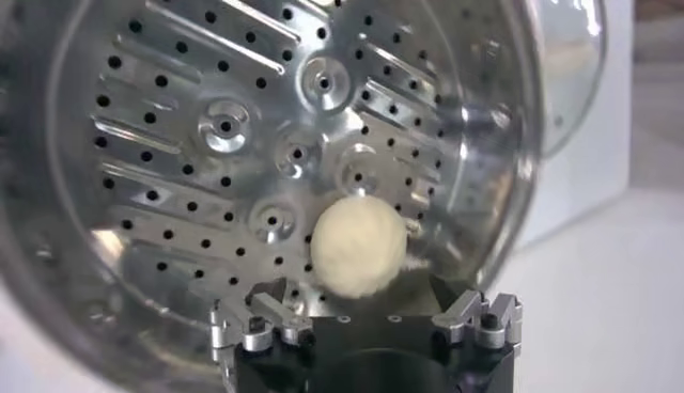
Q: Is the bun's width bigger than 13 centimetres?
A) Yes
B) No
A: B)
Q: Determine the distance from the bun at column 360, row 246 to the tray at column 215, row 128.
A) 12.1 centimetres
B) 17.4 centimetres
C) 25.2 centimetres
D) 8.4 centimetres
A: A)
